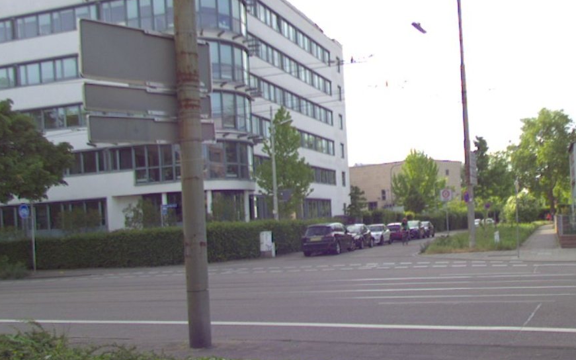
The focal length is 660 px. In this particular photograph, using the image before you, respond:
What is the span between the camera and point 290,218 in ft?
149

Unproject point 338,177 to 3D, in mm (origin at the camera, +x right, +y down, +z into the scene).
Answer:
(5521, -204, 71450)

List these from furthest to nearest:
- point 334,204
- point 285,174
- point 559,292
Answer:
point 334,204 > point 285,174 > point 559,292

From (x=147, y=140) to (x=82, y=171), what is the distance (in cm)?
3697

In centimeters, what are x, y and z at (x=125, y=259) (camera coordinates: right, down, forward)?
(-801, 383, 3313)

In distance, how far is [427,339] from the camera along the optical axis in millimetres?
9668

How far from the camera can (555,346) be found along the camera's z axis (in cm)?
857

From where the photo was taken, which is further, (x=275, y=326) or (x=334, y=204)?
(x=334, y=204)

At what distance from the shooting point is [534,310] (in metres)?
11.5

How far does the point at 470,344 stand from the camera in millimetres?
9090

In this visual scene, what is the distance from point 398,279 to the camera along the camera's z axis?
63.1ft

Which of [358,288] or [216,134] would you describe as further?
[358,288]

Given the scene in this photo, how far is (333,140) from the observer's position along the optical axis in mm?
70851

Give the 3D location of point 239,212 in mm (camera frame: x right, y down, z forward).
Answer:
(-2730, 1857, 38186)

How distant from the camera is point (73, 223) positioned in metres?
41.0

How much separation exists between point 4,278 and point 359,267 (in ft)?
55.2

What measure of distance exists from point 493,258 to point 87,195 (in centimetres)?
2780

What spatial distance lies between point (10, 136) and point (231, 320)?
24.1 meters

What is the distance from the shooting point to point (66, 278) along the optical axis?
3042 cm

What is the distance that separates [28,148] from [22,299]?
46.2ft

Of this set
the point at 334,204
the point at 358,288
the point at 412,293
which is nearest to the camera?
the point at 412,293

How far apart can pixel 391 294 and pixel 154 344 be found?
6.78 m

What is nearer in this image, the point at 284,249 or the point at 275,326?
the point at 275,326
